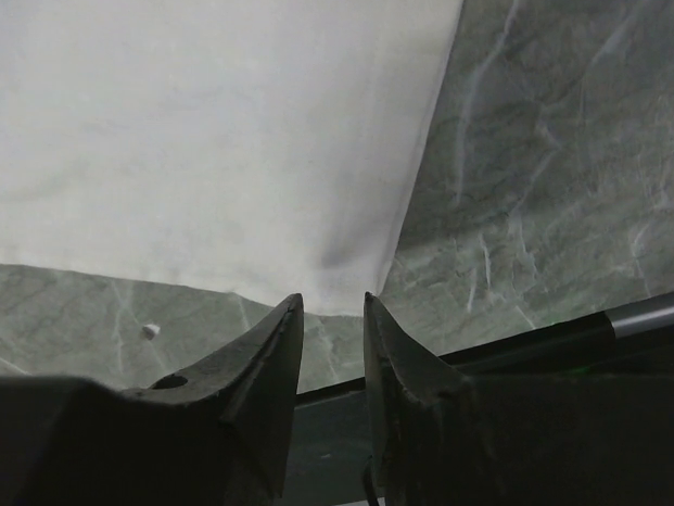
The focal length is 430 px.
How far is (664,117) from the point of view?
0.127 metres

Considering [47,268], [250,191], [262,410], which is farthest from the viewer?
[47,268]

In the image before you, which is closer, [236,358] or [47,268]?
[236,358]

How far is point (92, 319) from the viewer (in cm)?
20.1

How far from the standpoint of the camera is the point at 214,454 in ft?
0.185

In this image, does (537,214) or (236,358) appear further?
(537,214)

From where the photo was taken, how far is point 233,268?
6.93 inches

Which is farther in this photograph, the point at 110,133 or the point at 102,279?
the point at 102,279

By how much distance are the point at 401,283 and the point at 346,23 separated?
0.324ft

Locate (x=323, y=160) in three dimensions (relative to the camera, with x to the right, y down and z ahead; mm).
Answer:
(-4, -31, 143)

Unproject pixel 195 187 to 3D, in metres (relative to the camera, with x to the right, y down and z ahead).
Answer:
(-0.050, -0.023, 0.153)

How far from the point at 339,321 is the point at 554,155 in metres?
0.109

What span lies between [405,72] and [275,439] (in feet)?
0.343

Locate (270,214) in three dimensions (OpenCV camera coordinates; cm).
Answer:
(-2.4, -1.4, 15.8)

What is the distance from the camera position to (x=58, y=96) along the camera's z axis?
0.135 metres

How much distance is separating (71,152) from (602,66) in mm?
171

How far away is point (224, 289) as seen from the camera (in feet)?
0.602

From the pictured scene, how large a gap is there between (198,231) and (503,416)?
0.150 m

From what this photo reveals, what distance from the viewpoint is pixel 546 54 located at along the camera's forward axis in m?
0.119

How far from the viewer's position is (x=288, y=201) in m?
0.154

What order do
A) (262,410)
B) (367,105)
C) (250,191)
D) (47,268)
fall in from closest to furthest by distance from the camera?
(262,410), (367,105), (250,191), (47,268)

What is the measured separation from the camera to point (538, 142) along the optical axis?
0.135 m

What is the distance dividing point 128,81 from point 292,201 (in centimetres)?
6.3
